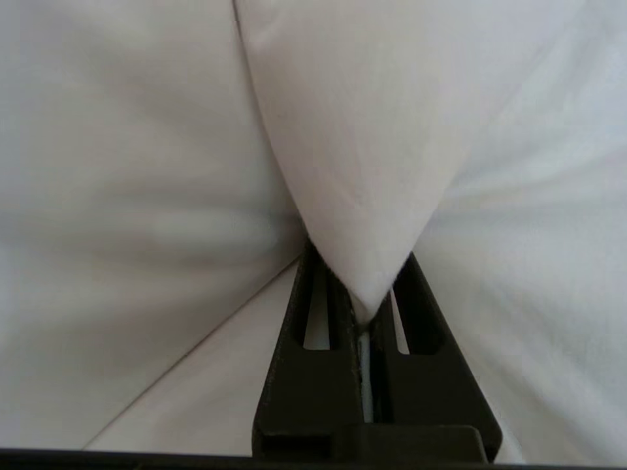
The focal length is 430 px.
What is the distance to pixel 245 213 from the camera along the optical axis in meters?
0.140

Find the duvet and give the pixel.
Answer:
(365, 164)

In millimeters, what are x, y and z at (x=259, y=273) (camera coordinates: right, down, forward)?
(-18, 13, 145)

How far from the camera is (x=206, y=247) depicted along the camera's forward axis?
0.140 metres

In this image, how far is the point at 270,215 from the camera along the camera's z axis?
5.59 inches

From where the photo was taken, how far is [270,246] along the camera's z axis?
0.471 feet

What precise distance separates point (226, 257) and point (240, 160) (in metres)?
0.033

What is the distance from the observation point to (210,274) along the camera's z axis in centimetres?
14.3

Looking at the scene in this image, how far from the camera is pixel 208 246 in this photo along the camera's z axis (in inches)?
5.53

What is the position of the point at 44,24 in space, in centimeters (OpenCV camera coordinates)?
(-8.2, -6.4, 12.9)

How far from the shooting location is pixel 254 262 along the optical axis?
14.5 centimetres

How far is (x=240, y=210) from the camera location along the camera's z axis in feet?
0.458
